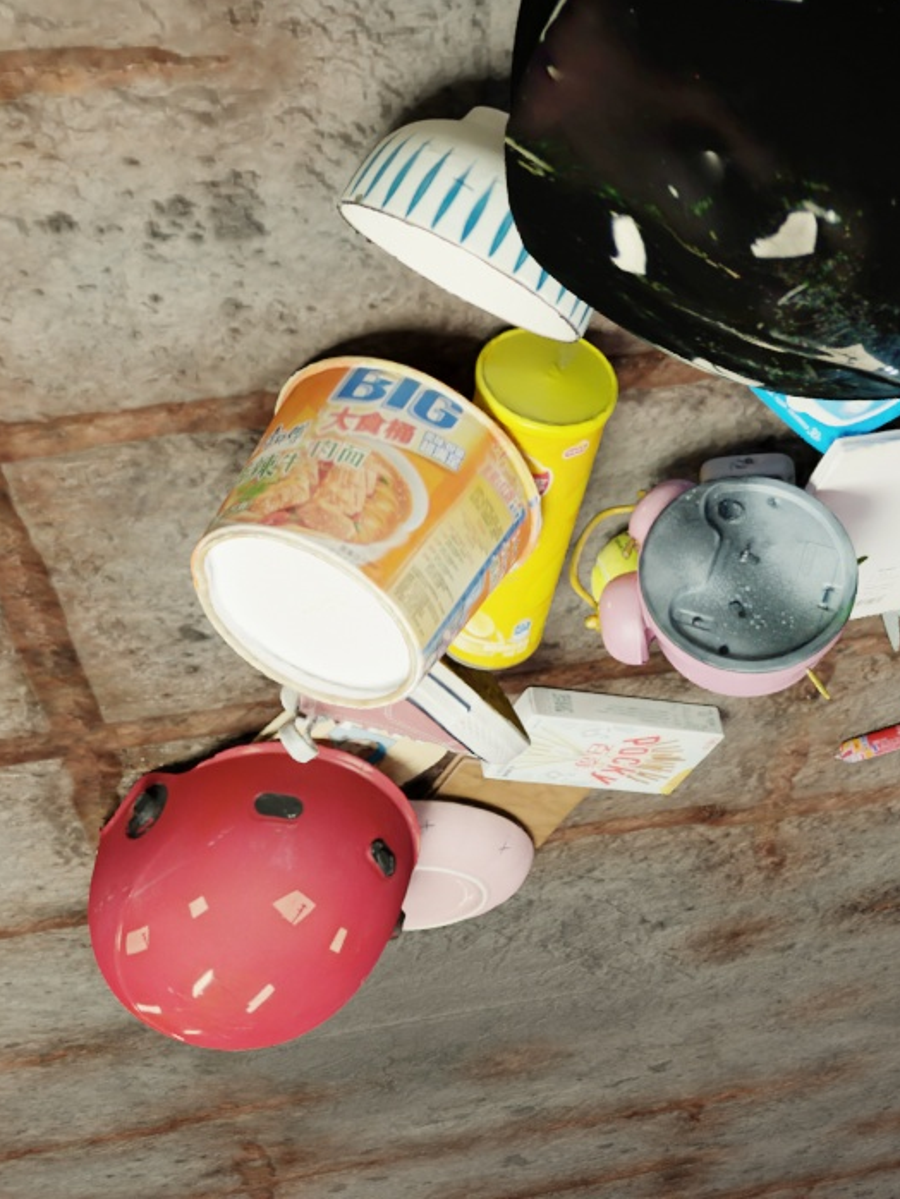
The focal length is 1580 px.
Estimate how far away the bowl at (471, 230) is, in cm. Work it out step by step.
Opposite edges: (477, 106), (577, 341)
Actual size ≈ 10.9 cm
Size in the image = sqrt((577 - 477)^2 + (341 - 106)^2) = 255 px
Distance from the camera = focal length * actual size / size in the image = 1580 * 10.9 / 255 = 67.5 cm
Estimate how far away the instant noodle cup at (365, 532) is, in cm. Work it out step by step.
Opposite edges: (449, 388), (283, 687)
Actual size ≈ 16.7 cm
Size in the image = sqrt((449 - 283)^2 + (687 - 388)^2) = 342 px
Distance from the camera = focal length * actual size / size in the image = 1580 * 16.7 / 342 = 77.2 cm
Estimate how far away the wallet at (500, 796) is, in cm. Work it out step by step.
Opposite edges: (434, 785), (566, 820)
Actual size ≈ 10.2 cm
Size in the image = sqrt((566 - 434)^2 + (820 - 785)^2) = 137 px
Distance from the camera = focal length * actual size / size in the image = 1580 * 10.2 / 137 = 117.6 cm
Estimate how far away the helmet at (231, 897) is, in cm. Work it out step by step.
Opposite edges: (89, 884), (409, 884)
Actual size ≈ 21.4 cm
Size in the image = 409 - 89 = 320 px
Distance from the camera = focal length * actual size / size in the image = 1580 * 21.4 / 320 = 105.7 cm
